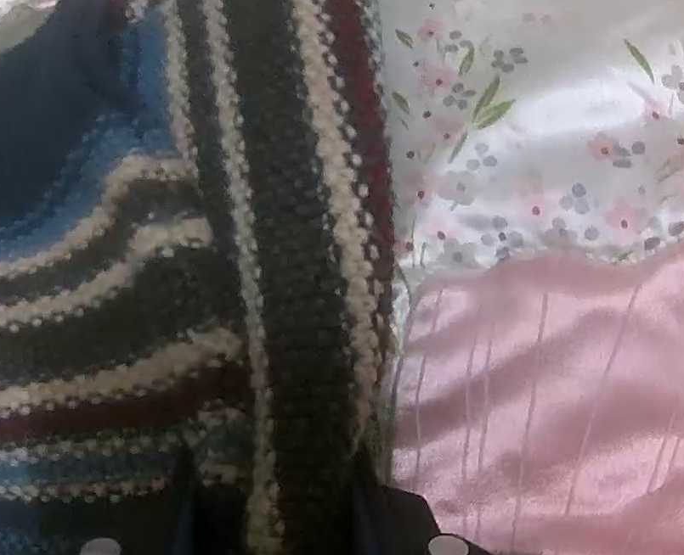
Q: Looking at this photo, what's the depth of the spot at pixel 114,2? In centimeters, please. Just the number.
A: 16.6
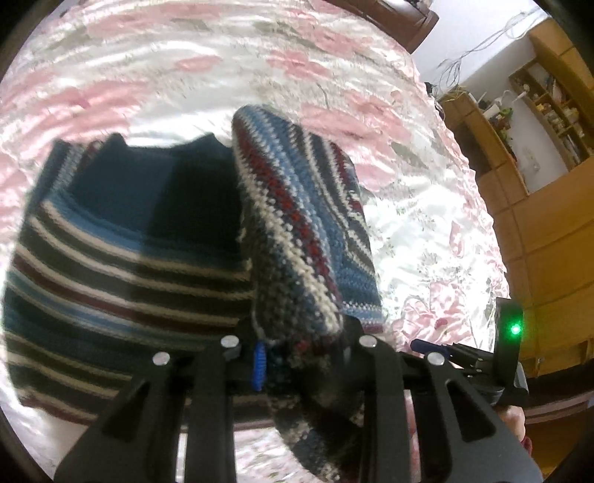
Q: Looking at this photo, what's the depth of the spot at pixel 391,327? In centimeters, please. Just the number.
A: 27.9
